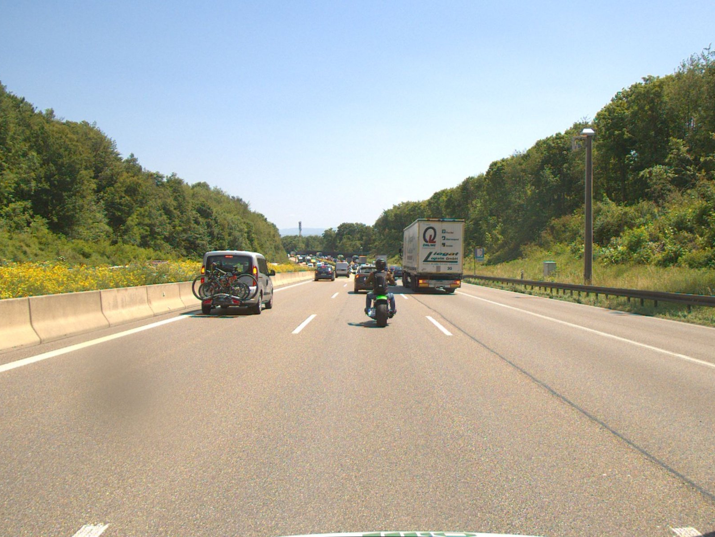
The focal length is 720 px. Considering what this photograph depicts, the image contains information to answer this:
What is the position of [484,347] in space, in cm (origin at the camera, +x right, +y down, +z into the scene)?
(239, 142, 1351)

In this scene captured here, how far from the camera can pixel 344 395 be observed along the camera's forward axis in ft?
27.6

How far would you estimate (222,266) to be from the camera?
809 inches

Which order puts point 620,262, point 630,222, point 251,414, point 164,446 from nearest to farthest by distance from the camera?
point 164,446 < point 251,414 < point 620,262 < point 630,222

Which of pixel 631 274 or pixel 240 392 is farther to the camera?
pixel 631 274

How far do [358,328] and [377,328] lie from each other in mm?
472

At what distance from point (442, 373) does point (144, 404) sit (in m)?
4.22

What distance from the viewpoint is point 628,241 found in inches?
1633

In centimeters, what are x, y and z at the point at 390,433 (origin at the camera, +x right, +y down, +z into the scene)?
(30, 142, 653)

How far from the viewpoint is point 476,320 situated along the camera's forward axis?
20360 mm

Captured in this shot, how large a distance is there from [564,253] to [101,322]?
44177 millimetres

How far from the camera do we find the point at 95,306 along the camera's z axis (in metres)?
16.5

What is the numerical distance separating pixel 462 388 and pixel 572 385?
1.50 m

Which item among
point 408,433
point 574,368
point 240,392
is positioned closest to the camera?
point 408,433

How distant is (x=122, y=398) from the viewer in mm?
8242

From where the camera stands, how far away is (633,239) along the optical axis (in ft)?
135

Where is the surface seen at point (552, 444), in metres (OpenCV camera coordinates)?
(1.70, 1.46, 6.25)

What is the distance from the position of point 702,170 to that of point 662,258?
23.8 ft

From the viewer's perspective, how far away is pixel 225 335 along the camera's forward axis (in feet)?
51.1

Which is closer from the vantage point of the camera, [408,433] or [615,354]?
[408,433]

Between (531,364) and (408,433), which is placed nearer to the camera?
(408,433)

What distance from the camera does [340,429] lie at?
6.72 meters

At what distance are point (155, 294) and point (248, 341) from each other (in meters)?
7.77
